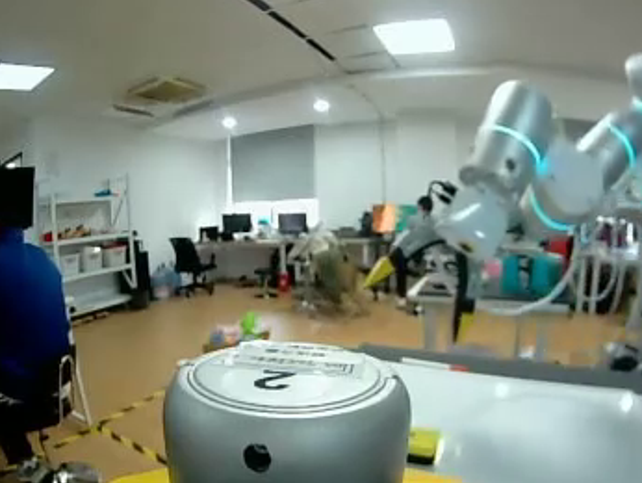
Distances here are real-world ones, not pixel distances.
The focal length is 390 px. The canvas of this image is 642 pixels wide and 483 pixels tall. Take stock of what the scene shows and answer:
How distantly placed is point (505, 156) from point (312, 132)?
5.26 metres

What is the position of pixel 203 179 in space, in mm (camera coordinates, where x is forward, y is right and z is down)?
(5859, -1795, -998)

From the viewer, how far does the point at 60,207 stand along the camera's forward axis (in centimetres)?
398.9

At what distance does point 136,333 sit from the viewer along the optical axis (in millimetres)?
3526

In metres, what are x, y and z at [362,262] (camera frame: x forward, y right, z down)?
(5.089, 0.542, 0.272)

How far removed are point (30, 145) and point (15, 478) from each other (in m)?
4.06

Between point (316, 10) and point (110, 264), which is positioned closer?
point (316, 10)

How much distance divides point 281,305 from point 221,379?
4.69m

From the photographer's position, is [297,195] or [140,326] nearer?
[140,326]

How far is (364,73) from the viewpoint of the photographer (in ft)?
12.88

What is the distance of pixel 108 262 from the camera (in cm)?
435.6

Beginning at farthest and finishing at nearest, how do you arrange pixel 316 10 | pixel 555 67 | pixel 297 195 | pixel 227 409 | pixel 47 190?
pixel 297 195
pixel 47 190
pixel 555 67
pixel 316 10
pixel 227 409

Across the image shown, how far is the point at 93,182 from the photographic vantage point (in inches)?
172.67

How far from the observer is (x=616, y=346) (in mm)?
1873

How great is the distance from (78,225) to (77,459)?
356.4 cm

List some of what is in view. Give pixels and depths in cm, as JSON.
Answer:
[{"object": "probe", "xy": [286, 457], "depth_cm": 5.7}]

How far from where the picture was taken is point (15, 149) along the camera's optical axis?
3899 millimetres

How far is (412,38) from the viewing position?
118.36 inches
